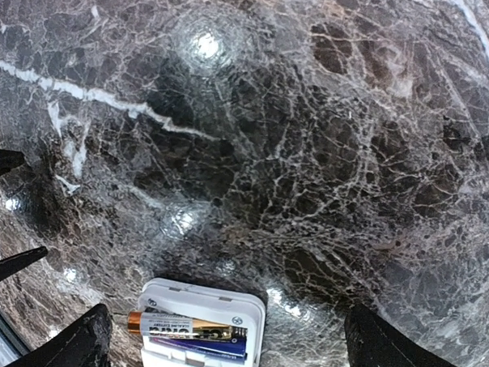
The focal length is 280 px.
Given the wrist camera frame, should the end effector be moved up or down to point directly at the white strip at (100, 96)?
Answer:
Looks like up.
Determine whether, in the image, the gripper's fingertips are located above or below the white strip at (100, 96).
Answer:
In the image, the gripper's fingertips are below the white strip at (100, 96).
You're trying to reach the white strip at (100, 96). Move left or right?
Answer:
Left, that's it.
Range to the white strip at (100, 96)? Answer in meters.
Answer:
I'd say 0.112 m.
